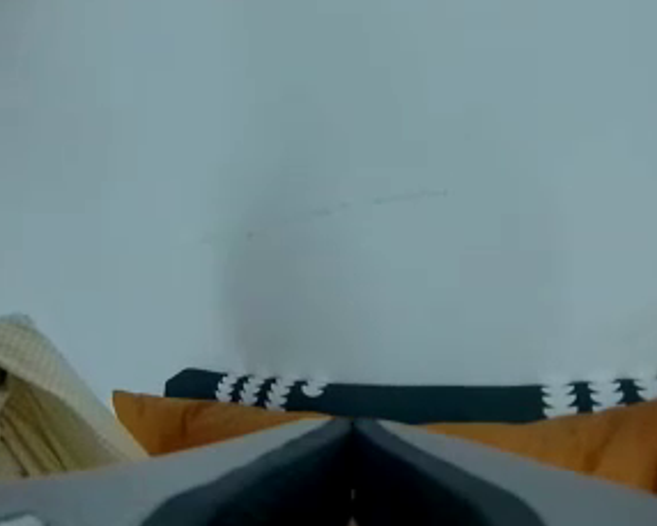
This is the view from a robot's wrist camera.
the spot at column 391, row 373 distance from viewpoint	539 millimeters
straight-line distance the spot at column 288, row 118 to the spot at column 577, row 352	525 millimeters
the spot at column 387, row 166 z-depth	438 millimeters
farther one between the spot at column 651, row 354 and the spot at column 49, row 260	the spot at column 49, row 260
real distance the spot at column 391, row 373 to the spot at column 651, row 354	386 millimeters
